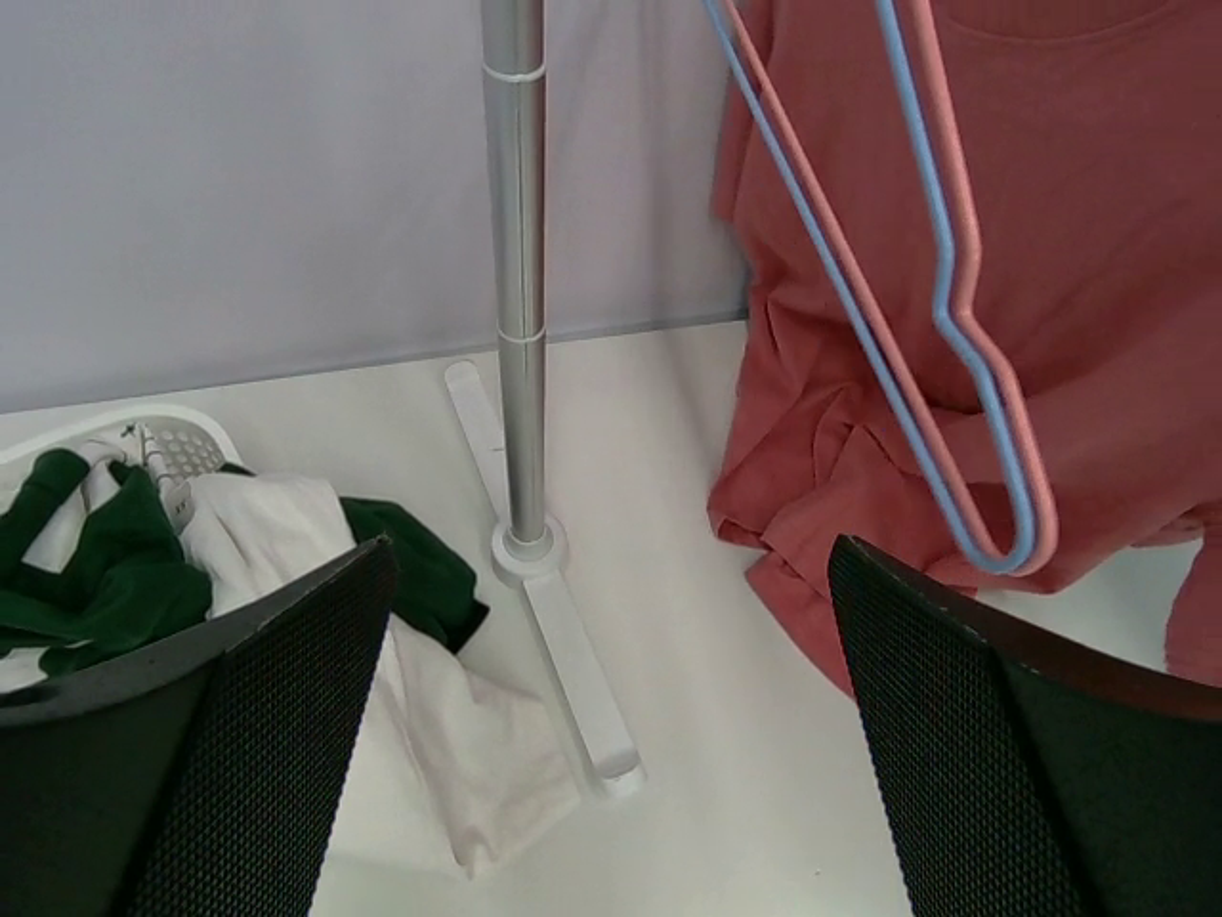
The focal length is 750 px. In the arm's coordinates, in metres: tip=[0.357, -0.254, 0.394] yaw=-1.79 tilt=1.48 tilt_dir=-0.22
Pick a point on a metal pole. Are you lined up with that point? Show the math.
Metal pole: at (516, 85)
Going straight down, the gripper lands at: (600, 838)
Gap right in the image ≈ -0.033 m
Gap up in the image ≈ 0.182 m
Image right, in the arm's axes = (cos(yaw), sin(yaw)) = (cos(-1.79), sin(-1.79)) = (-0.217, -0.976)
Image up, in the arm's axes = (-sin(yaw), cos(yaw)) = (0.976, -0.217)
Move = gap right × image right + gap up × image up = -0.033 × (-0.217, -0.976) + 0.182 × (0.976, -0.217) = (0.185, -0.007) m
Goal = tip + move = (0.357, -0.254) + (0.185, -0.007) = (0.542, -0.261) m
Distance to move = √(0.185² + (-0.007)²) = 0.185 m
Lined up (within 0.02 m)? 0.185 ≥ 0.02, so no
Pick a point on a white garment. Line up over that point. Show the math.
White garment: at (461, 778)
Going straight down, the gripper lands at: (600, 838)
Gap right in the image ≈ -0.087 m
Gap up in the image ≈ 0.030 m
Image right, in the arm's axes = (cos(yaw), sin(yaw)) = (cos(-1.79), sin(-1.79)) = (-0.217, -0.976)
Image up, in the arm's axes = (-sin(yaw), cos(yaw)) = (0.976, -0.217)
Move = gap right × image right + gap up × image up = -0.087 × (-0.217, -0.976) + 0.030 × (0.976, -0.217) = (0.048, 0.078) m
Goal = tip + move = (0.357, -0.254) + (0.048, 0.078) = (0.405, -0.176) m
Distance to move = √(0.048² + 0.078²) = 0.092 m
Already lined up (within 0.02 m)? 0.092 ≥ 0.02, so no
